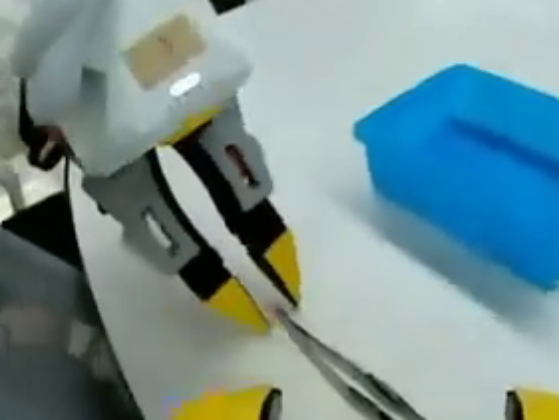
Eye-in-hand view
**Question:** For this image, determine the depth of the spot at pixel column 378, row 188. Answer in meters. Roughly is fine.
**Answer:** approx. 0.30 m

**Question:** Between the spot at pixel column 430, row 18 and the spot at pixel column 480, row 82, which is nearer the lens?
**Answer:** the spot at pixel column 480, row 82

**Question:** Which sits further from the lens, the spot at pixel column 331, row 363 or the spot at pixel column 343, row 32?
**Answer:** the spot at pixel column 343, row 32

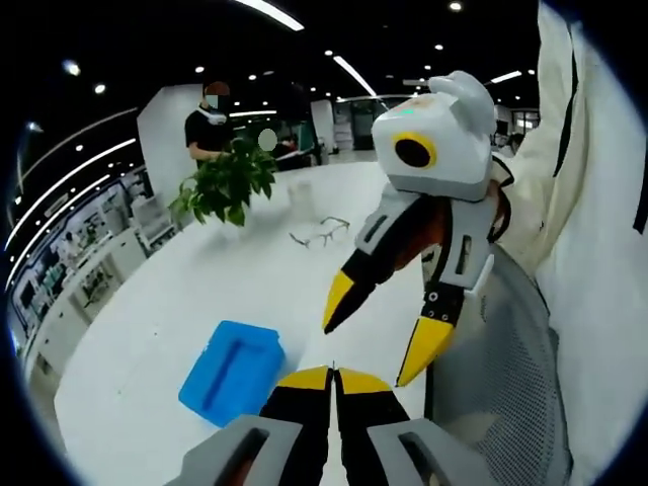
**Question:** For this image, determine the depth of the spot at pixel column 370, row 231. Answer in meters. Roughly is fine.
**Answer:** approx. 0.17 m

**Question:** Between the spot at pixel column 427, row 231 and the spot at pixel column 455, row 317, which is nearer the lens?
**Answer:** the spot at pixel column 455, row 317

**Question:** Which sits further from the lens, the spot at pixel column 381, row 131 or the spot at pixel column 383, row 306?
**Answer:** the spot at pixel column 383, row 306

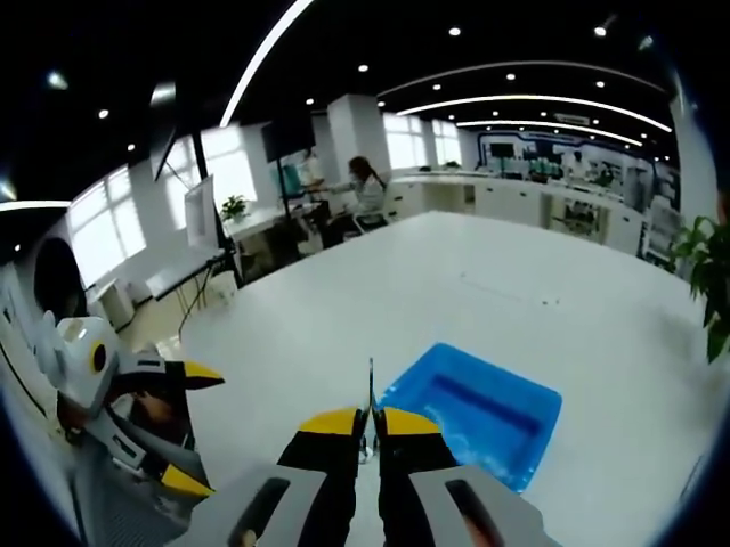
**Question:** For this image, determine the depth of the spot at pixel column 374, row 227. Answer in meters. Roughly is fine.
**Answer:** approx. 2.21 m

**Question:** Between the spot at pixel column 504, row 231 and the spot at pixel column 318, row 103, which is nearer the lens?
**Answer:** the spot at pixel column 504, row 231

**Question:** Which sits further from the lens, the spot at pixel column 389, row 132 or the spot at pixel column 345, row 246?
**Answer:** the spot at pixel column 389, row 132

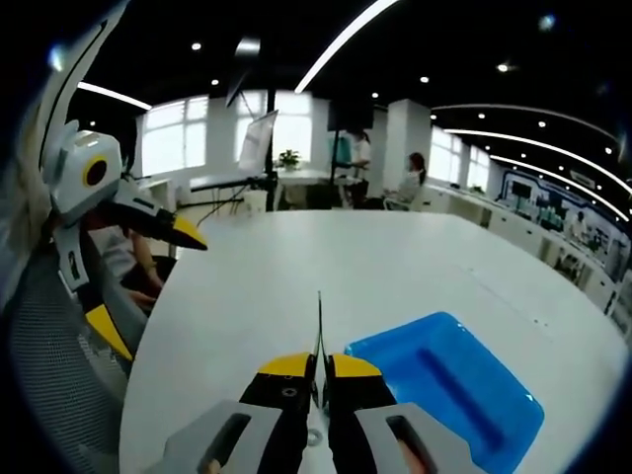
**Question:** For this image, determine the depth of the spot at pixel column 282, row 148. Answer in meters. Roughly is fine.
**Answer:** approx. 3.84 m

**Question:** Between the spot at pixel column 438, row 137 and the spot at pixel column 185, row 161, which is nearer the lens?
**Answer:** the spot at pixel column 185, row 161

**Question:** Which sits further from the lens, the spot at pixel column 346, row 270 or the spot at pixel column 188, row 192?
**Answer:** the spot at pixel column 188, row 192

